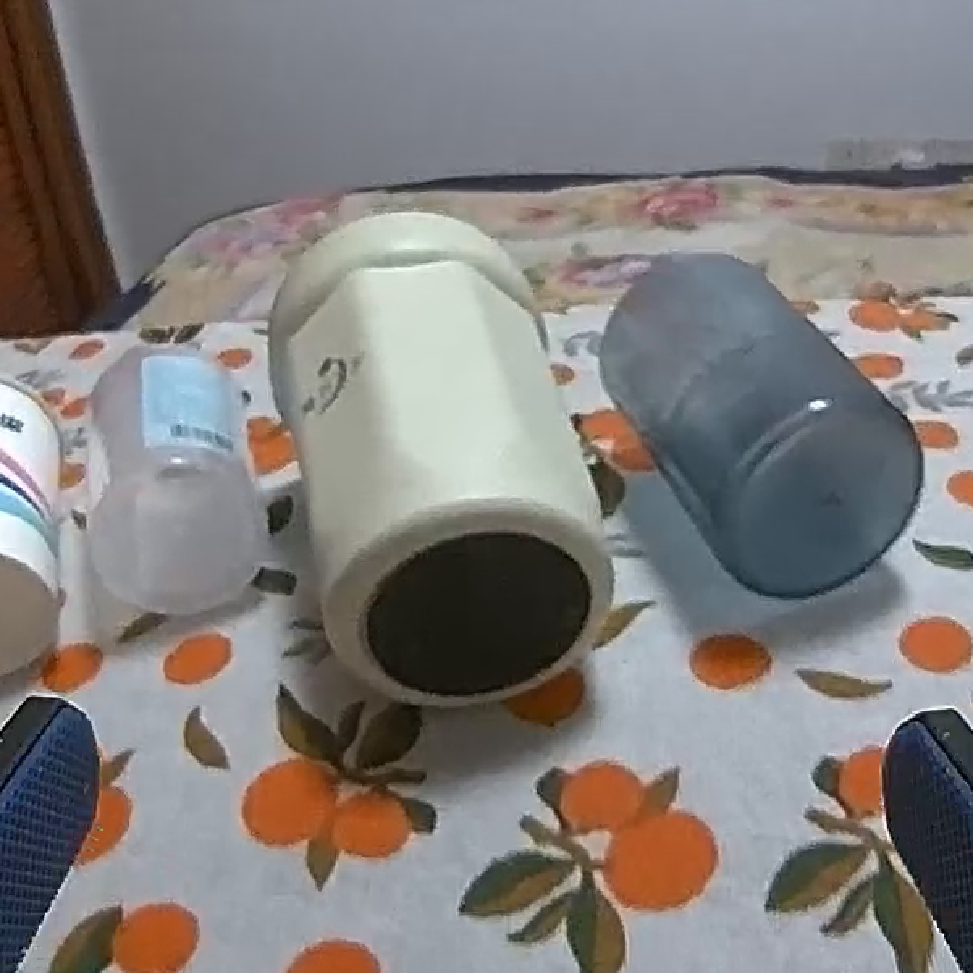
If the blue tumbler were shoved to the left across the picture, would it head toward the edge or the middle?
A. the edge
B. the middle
B
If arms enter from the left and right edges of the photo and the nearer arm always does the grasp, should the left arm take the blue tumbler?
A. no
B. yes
A
